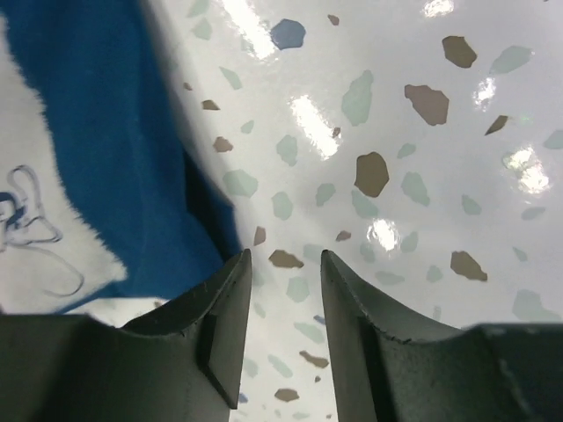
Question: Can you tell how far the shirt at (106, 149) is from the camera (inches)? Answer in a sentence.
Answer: The estimated depth of the shirt at (106, 149) from the camera is 6.8 in.

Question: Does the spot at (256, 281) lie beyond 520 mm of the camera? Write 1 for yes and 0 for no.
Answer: 0

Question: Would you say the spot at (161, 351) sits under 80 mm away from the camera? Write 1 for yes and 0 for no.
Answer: 1

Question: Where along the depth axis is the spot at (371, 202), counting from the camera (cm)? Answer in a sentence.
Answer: From the viewpoint of this photo, the spot at (371, 202) is 16.4 cm away.

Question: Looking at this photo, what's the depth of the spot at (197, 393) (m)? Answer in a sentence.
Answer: The distance from the camera to the spot at (197, 393) is 0.067 m.

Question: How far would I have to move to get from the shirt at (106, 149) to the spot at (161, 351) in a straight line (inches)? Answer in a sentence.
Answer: The distance separating the shirt at (106, 149) and the spot at (161, 351) is roughly 6.0 in.

